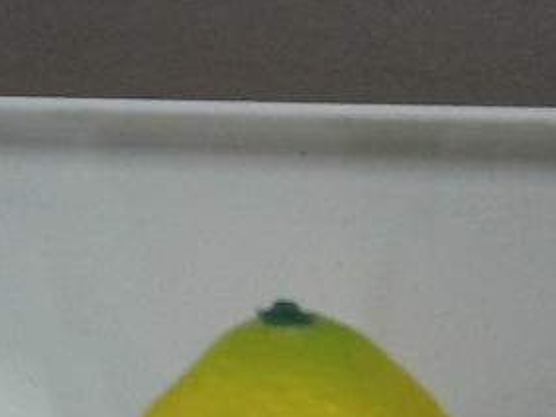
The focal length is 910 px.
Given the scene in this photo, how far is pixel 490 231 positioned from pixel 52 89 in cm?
10.0

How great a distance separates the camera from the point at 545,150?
0.606 ft

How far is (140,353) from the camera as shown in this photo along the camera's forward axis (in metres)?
0.20

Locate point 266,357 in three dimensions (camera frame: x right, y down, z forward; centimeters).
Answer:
(-0.2, 2.4, 15.4)

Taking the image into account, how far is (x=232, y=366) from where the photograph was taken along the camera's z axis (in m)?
0.15

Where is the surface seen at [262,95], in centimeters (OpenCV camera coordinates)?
(-0.3, -2.4, 19.4)

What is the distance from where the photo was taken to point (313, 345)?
158 mm

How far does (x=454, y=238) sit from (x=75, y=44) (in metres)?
0.09

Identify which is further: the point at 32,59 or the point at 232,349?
the point at 32,59

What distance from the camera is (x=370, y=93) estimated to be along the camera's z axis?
19.1 cm

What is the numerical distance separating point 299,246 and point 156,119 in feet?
0.14

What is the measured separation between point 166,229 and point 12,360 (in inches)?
1.83

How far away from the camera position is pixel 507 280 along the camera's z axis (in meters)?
0.19

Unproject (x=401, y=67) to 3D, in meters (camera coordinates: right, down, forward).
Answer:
(0.026, -0.029, 0.189)

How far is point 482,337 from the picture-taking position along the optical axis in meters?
0.19

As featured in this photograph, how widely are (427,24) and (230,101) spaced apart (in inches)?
1.75

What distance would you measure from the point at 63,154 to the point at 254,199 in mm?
44

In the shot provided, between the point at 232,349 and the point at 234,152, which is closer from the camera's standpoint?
the point at 232,349

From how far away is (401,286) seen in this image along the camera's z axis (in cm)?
19.1

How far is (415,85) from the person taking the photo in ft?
0.62
